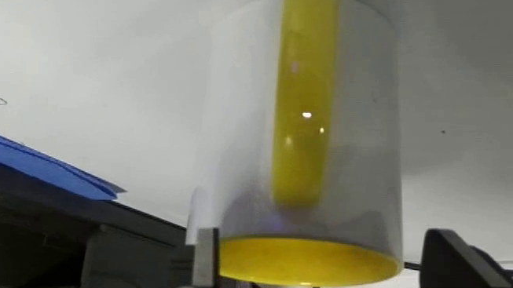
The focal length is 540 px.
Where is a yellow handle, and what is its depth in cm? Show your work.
Location: (309, 29)
Endpoints: (277, 86), (332, 90)
Size in pixels = √((332 − 277)² + (90 − 86)²) = 55 px
Physical size ≈ 1.6 cm
Distance = focal length × physical size / size in pixels = 540 × 1.6 / 55 = 15.7 cm
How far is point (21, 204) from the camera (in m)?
0.426
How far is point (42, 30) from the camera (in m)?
0.238
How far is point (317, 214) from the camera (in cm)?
16.7
